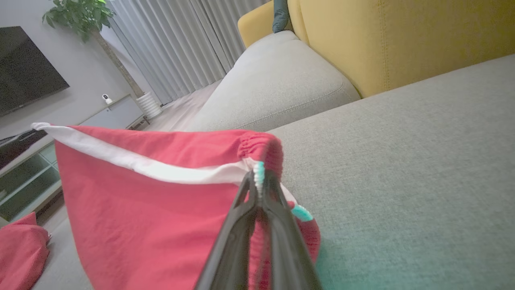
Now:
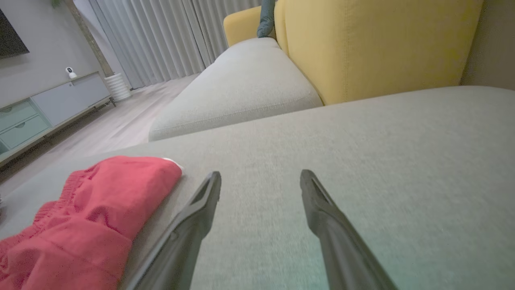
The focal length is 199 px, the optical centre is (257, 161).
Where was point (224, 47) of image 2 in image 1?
[241, 49]
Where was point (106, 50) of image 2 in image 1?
[135, 72]
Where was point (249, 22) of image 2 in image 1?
[262, 19]
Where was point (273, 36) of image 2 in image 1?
[290, 28]
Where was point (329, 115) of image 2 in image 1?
[377, 111]
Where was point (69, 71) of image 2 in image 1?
[105, 97]
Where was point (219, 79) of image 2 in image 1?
[240, 84]
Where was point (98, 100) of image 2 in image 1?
[134, 120]
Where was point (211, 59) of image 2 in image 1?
[230, 63]
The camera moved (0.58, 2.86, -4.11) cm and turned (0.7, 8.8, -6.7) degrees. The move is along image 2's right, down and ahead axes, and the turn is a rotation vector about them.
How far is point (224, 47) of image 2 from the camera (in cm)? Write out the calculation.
Same point in image 1: (241, 49)
Lens distortion: small
With the camera's turn undone = (241, 49) rotated by (-0.7, -8.8, 6.7) degrees = (223, 47)
Shift in x = 223 - 224 = -1 px, too small to triangulate
Depth ≈ 334.8 cm
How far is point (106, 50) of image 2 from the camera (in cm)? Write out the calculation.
Same point in image 1: (135, 72)
Lens distortion: small
With the camera's turn undone = (135, 72) rotated by (-0.7, -8.8, 6.7) degrees = (102, 48)
Shift in x = 102 - 106 = -4 px, too small to triangulate
Depth ≈ 314.0 cm
